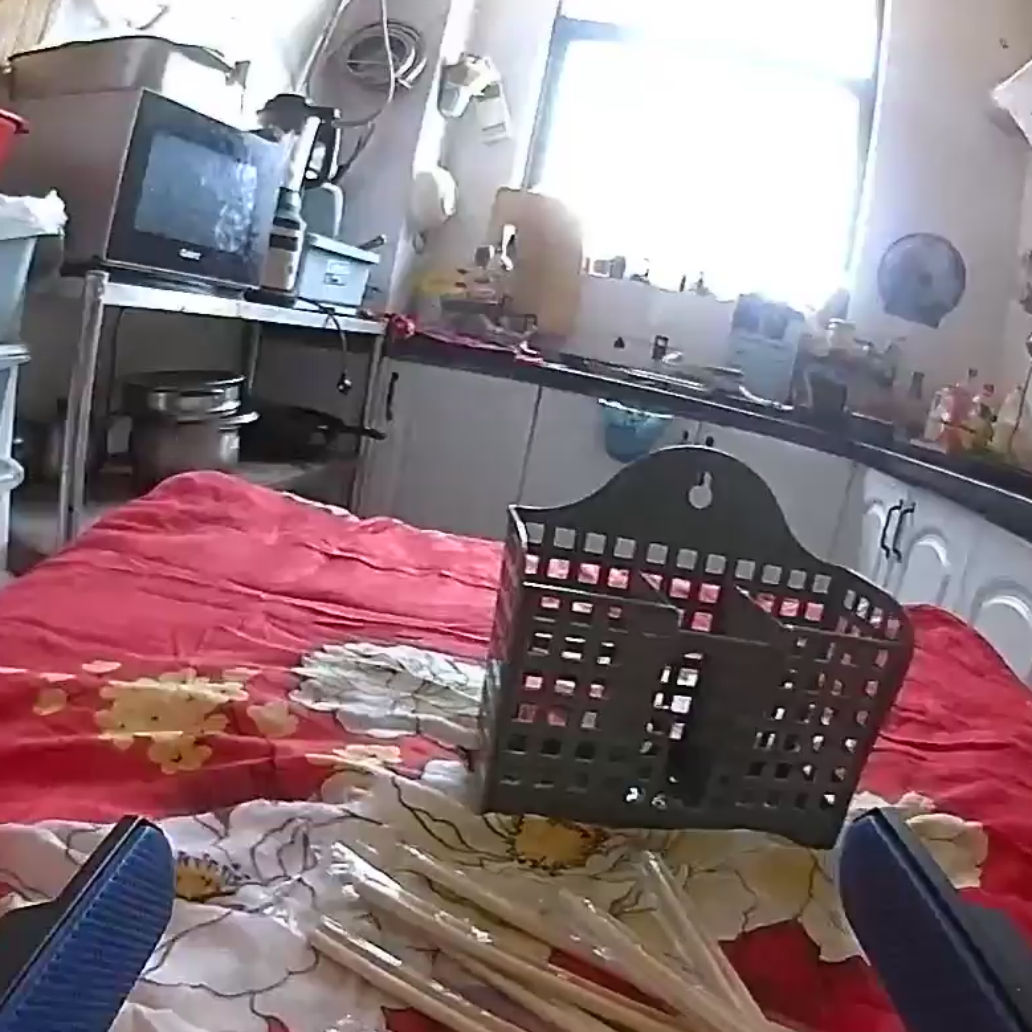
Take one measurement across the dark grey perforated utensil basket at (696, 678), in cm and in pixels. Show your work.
Actual span ~ 17.3 cm
Edge pixels: (676, 830), (725, 454)
Apparent span = sqrt((725 - 676)**2 + (830 - 454)**2) = 379 px
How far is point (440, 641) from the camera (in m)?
0.502
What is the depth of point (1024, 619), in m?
0.934
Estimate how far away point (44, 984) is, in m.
0.070
